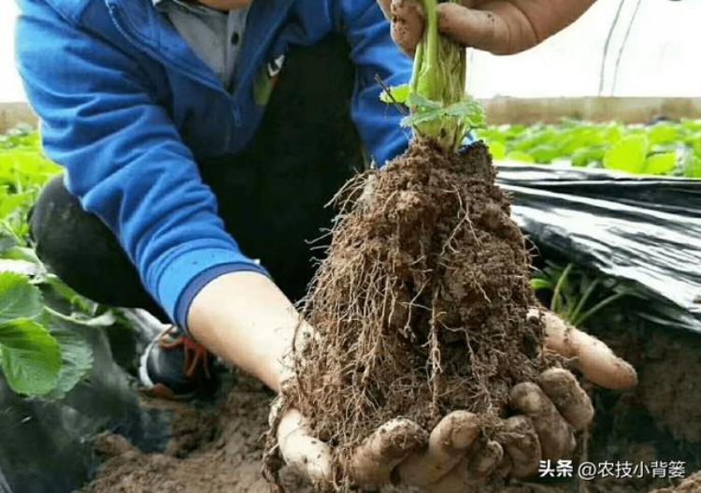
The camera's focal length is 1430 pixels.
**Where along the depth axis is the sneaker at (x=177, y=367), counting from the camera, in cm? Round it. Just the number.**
184

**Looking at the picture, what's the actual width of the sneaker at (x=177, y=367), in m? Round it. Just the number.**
0.10

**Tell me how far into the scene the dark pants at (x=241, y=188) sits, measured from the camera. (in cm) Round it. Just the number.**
177

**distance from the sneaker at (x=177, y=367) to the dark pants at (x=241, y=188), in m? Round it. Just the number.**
0.25

